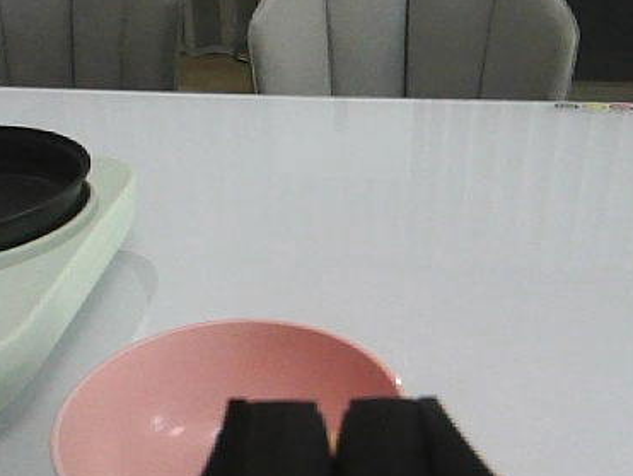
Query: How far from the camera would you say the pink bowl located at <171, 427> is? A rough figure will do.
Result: Roughly 37 cm.
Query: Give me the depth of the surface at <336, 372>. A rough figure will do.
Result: About 37 cm.
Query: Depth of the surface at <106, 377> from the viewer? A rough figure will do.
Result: 35 cm.
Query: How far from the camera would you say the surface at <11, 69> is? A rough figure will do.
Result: 164 cm or so.
